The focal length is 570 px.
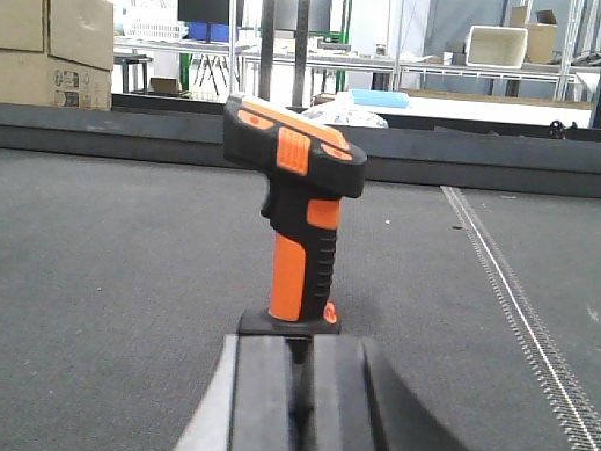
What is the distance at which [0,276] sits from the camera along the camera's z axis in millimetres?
534

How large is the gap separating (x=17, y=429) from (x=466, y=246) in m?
0.500

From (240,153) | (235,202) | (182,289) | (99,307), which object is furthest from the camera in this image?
(235,202)

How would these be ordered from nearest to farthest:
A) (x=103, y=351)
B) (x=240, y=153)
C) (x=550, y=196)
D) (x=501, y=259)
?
(x=240, y=153), (x=103, y=351), (x=501, y=259), (x=550, y=196)

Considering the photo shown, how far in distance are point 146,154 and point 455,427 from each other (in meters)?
0.747

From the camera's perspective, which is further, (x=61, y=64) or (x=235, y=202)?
(x=61, y=64)

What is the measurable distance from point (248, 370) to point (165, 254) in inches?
20.38

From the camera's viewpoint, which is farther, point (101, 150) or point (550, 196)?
point (101, 150)

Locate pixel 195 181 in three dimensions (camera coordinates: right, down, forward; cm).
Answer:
(-16.1, -6.7, 87.4)

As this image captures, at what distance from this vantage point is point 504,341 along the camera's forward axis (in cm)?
47.1

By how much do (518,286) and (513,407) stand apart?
0.210m

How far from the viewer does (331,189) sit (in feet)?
1.244

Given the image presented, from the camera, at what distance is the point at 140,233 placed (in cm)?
65.7

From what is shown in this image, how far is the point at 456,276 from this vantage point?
588 mm

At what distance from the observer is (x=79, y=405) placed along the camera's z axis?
364 millimetres

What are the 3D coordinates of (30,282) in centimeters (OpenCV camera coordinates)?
(-24.7, 5.2, 52.5)

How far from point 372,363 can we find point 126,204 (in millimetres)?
694

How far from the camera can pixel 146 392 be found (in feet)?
1.246

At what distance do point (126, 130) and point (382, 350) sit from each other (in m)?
0.675

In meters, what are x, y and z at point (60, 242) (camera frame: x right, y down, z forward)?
(-0.258, 0.019, 0.618)

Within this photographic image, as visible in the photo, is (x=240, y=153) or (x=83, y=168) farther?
(x=83, y=168)

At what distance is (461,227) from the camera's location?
738mm

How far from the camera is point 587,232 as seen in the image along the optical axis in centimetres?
74.4
